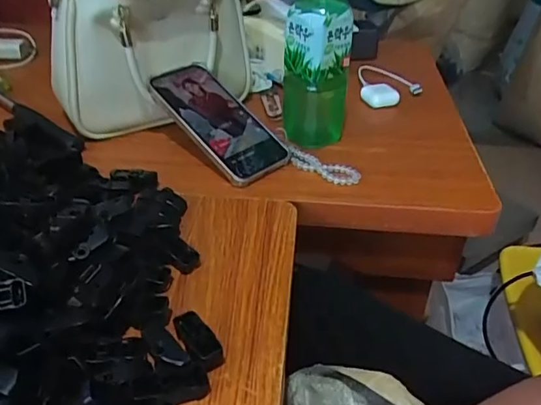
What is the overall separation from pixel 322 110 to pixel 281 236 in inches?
7.59

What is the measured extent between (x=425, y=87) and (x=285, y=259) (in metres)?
0.39

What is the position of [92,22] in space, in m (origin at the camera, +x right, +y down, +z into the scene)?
(-0.182, -0.184, 0.520)

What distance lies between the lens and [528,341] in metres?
0.74

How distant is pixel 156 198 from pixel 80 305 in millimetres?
146

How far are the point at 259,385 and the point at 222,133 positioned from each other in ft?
0.94

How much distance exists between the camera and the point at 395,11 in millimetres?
1120

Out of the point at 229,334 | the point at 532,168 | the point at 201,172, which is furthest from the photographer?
the point at 532,168

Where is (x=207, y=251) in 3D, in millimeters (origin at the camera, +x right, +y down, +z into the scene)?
(-54, 42, 440)

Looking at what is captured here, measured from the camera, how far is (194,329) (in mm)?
352

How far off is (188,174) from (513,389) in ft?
1.16

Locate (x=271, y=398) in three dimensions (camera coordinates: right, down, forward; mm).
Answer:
(1, 127, 330)

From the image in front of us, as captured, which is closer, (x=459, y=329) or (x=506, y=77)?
(x=459, y=329)

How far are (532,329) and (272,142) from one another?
503 millimetres

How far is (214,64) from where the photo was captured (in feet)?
2.00

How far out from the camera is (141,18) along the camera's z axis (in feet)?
1.77

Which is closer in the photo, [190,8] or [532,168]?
[190,8]

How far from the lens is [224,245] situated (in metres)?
0.44

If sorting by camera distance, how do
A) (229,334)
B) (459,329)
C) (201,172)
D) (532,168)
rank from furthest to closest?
(532,168), (459,329), (201,172), (229,334)

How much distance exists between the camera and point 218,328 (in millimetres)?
377

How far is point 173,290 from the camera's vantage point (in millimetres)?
400

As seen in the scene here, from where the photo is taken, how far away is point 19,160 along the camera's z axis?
18.47 inches

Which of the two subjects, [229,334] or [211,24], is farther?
[211,24]
